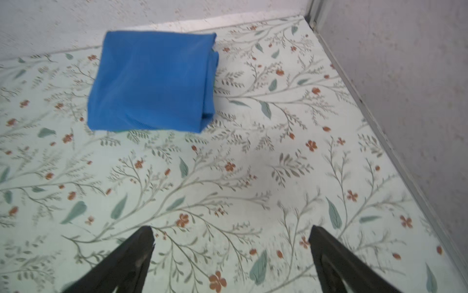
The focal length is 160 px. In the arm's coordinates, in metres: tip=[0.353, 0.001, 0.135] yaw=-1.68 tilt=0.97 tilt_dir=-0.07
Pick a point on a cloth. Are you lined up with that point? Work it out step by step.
Cloth: at (151, 90)
Going straight down, the gripper lands at: (238, 237)
Error right in the picture ≈ -0.108 m
Error up in the picture ≈ 0.162 m
Picture right, in the arm's axes = (cos(yaw), sin(yaw)) = (cos(-1.68), sin(-1.68)) = (-0.109, -0.994)
Picture up, in the arm's axes = (-sin(yaw), cos(yaw)) = (0.994, -0.109)
Move = error right × picture right + error up × picture up = -0.108 × (-0.109, -0.994) + 0.162 × (0.994, -0.109) = (0.173, 0.090) m
New position = tip + move = (0.353, 0.001) + (0.173, 0.090) = (0.526, 0.091) m
Length of the move = √(0.173² + 0.090²) = 0.195 m
Lined up (within 0.02 m)? 0.195 ≥ 0.02, so no
